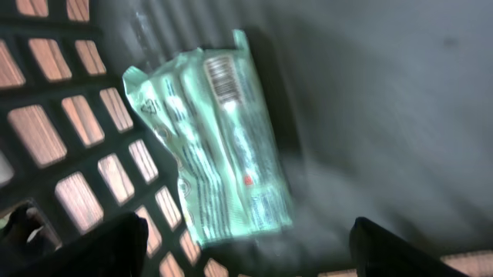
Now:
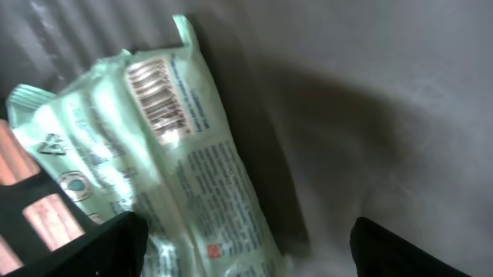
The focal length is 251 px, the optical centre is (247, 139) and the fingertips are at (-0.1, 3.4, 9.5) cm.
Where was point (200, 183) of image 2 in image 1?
[245, 135]
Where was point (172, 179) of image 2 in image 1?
[226, 132]
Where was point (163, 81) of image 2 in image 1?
[228, 70]
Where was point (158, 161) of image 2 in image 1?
[218, 120]
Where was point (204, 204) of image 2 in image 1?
[245, 149]
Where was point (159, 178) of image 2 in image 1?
[217, 131]
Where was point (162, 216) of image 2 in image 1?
[215, 156]
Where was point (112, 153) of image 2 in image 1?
[189, 113]
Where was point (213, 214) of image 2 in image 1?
[250, 156]
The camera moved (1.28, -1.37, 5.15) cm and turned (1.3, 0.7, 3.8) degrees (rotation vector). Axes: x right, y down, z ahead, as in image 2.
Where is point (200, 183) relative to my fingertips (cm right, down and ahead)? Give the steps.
Same point in image 1: (245, 135)
Lens distortion: small
Corrected for the turn = (245, 135) rotated by (-1.3, -0.7, -3.8) degrees = (242, 141)
Parallax in x = 242 - 200 = 42 px
Pixels from centre = 242 - 247 = -5 px
Depth = (focal length × move right - pixels from centre × move ahead) / parallax = (251 × 1.28 - (-5) × 5.15) / 42 = (321.28 - (-25.75)) / 42 = 347.03 / 42 = 8.3 cm
Right of the camera = (x - centre x) × depth / focal length = (200 - 247) × 8.3 / 251 = -1.6 cm
Down from the camera = (y - centre y) × depth / focal length = (183 - 139) × 8.3 / 251 = 1.5 cm
From the fingertips = (right, down, depth) - fingertips = (-1.6, 1.5, 8.3) - (-0.1, 3.4, 9.5) = (-1.5, -1.9, -1.2) cm
Between the fingers? no
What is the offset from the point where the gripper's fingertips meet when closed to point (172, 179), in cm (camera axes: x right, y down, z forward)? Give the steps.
Same point in image 1: (226, 132)
Lens distortion: small
Corrected for the turn = (226, 132) rotated by (-1.3, -0.7, -3.8) degrees = (223, 139)
Parallax in x = 223 - 172 = 51 px
Pixels from centre = 223 - 247 = -24 px
Depth = (focal length × move right - pixels from centre × move ahead) / parallax = (251 × 1.28 - (-24) × 5.15) / 51 = (321.28 - (-123.6)) / 51 = 444.88 / 51 = 8.7 cm
Right of the camera = (x - centre x) × depth / focal length = (172 - 247) × 8.7 / 251 = -2.6 cm
Down from the camera = (y - centre y) × depth / focal length = (179 - 139) × 8.7 / 251 = 1.4 cm
From the fingertips = (right, down, depth) - fingertips = (-2.6, 1.4, 8.7) - (-0.1, 3.4, 9.5) = (-2.5, -2.0, -0.8) cm
Between the fingers? no
